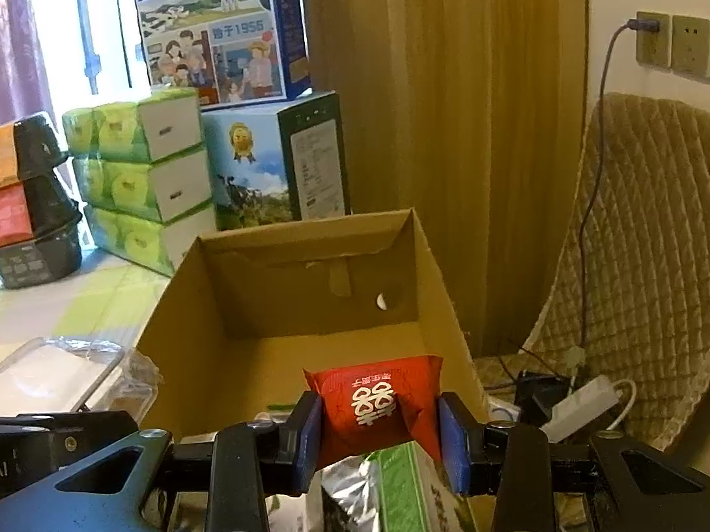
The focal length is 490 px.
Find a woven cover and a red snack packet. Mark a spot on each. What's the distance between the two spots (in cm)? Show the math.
Woven cover: pixel (686, 231), depth ≈ 55.4 cm
Red snack packet: pixel (382, 404), depth ≈ 13.5 cm
Difference in the image plane ≈ 42.0 cm
Depth difference = 55.4 − 13.5 = 41.9 cm
Total distance = √(difference in the image plane² + depth difference²) = √(42.0² + 41.9²) = 59.3 cm
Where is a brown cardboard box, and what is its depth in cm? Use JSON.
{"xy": [262, 304], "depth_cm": 48.9}
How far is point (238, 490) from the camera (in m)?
0.07
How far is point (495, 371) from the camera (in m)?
0.90
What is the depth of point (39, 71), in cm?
118.9
